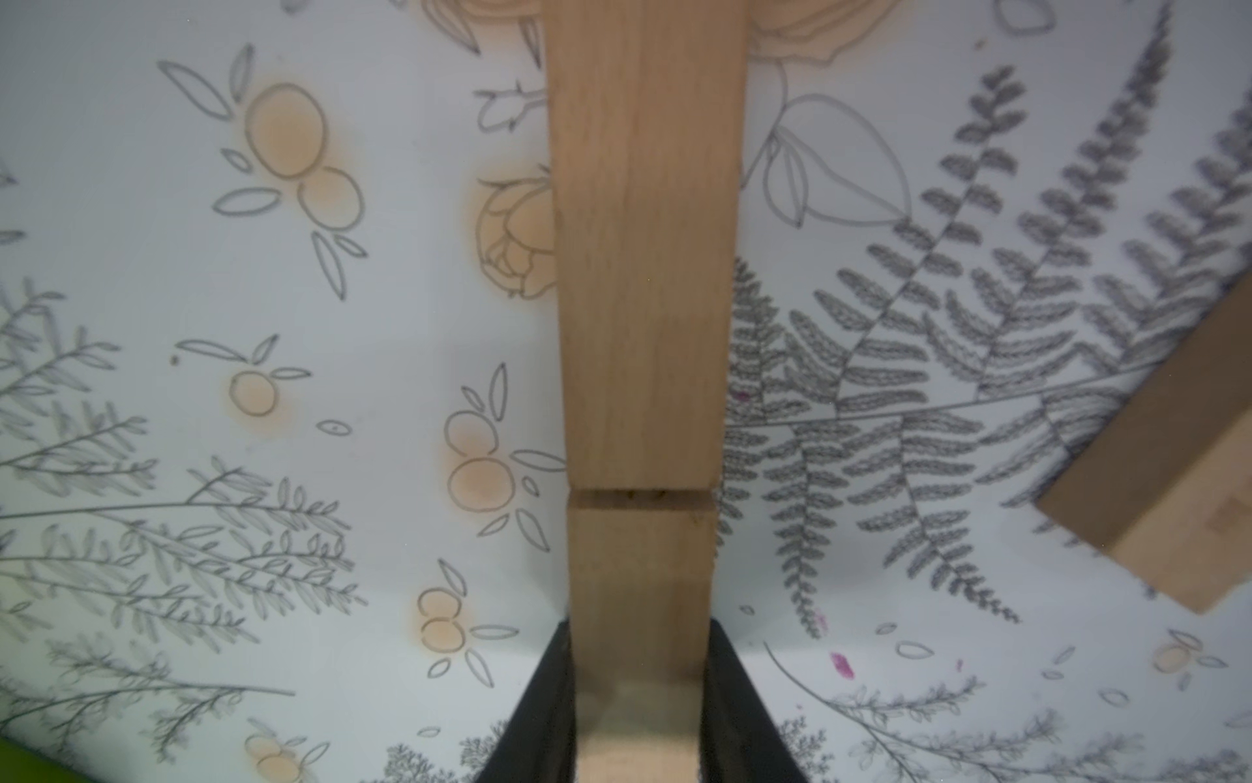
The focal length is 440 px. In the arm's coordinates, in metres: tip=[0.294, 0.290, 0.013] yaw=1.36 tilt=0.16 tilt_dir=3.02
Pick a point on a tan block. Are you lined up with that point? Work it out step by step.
Tan block: at (640, 562)
Where the gripper would land: (635, 644)
Error right in the image ~ 0.001 m
Error up in the image ~ 0.029 m
Image right, in the arm's axes = (cos(yaw), sin(yaw)) = (cos(1.36), sin(1.36)) = (0.209, 0.978)
Image up, in the arm's axes = (-sin(yaw), cos(yaw)) = (-0.978, 0.209)
Move = error right * image right + error up * image up = 0.001 * (0.209, 0.978) + 0.029 * (-0.978, 0.209) = (-0.028, 0.007) m
New position = tip + move = (0.294, 0.290) + (-0.028, 0.007) = (0.266, 0.297) m
Distance to move = sqrt((-0.028)**2 + 0.007**2) = 0.029 m
Lined up (within 0.02 m)? 0.029 >= 0.02, so no
